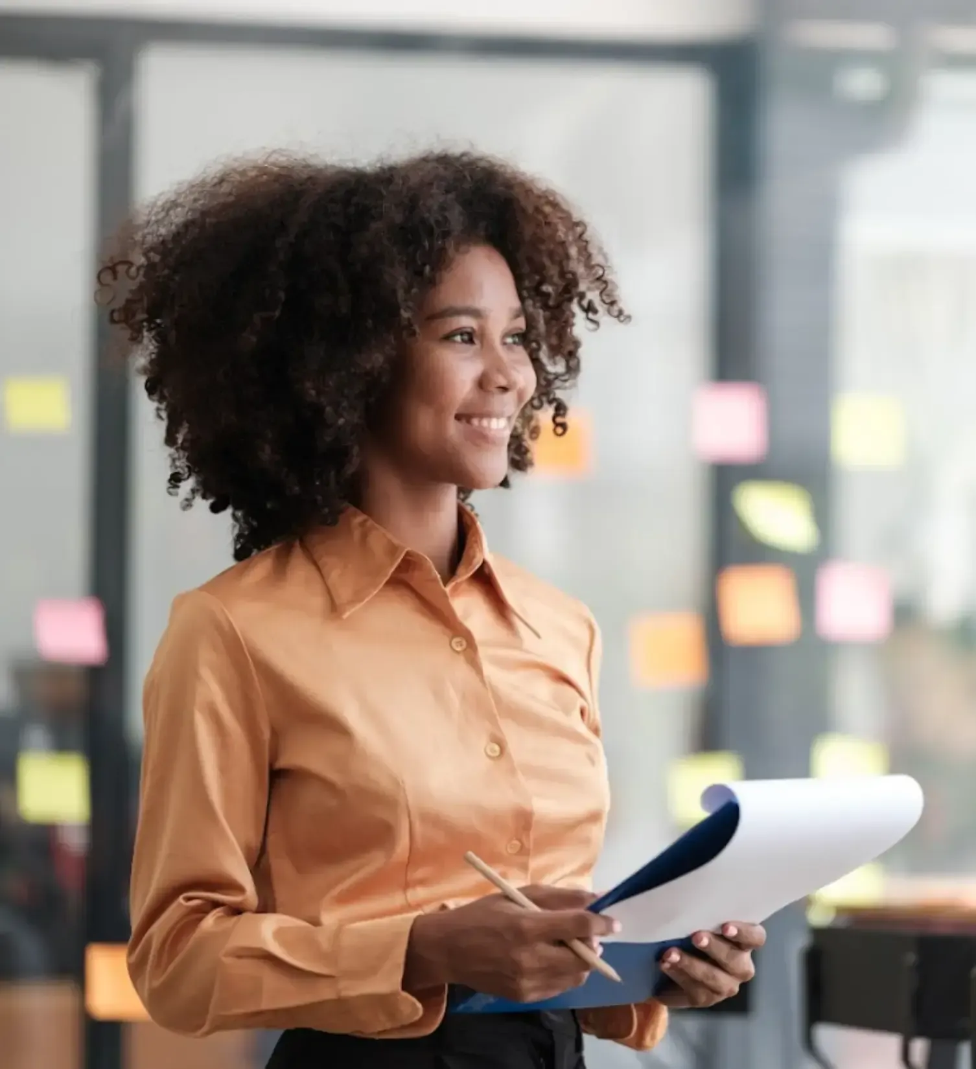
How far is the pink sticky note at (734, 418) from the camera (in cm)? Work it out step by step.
Edges: (730, 381), (730, 464)
Physical span ≈ 18.9 cm
Span in the image = 464 - 381 = 83 px
Focal length ≈ 3380 px
Depth = focal length · physical span / span in the image = 3380 · 18.9 / 83 = 769.7 cm
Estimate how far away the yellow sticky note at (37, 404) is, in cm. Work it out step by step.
Edges: (2, 404), (71, 404)
Physical span ≈ 14.9 cm
Span in the image = 71 - 2 = 69 px
Depth = focal length · physical span / span in the image = 3380 · 14.9 / 69 = 729.9 cm
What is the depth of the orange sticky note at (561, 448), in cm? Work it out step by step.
Edges: (570, 411), (570, 476)
Physical span ≈ 14.7 cm
Span in the image = 476 - 411 = 65 px
Depth = focal length · physical span / span in the image = 3380 · 14.7 / 65 = 764.4 cm
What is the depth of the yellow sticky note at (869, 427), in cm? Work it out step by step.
Edges: (870, 393), (870, 471)
Physical span ≈ 18.0 cm
Span in the image = 471 - 393 = 78 px
Depth = focal length · physical span / span in the image = 3380 · 18.0 / 78 = 780.0 cm
